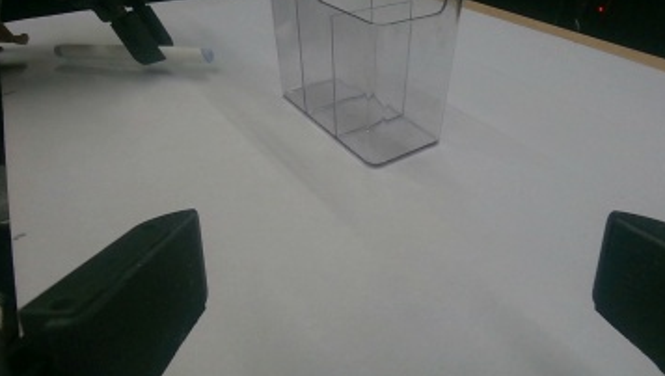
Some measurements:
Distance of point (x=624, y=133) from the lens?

The estimated depth of point (x=624, y=133) from the camera is 11.1 inches.

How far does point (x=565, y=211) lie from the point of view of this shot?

Point (x=565, y=211) lies at roughly 8.6 inches from the camera.

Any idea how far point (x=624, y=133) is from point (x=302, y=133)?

Point (x=624, y=133) and point (x=302, y=133) are 9.1 inches apart.

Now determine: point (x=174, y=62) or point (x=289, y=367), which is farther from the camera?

Of the two, point (x=174, y=62) and point (x=289, y=367), the farther is point (x=174, y=62).

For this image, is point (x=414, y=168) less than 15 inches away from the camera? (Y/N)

Y.

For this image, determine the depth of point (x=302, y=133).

Point (x=302, y=133) sits 11.3 inches from the camera.

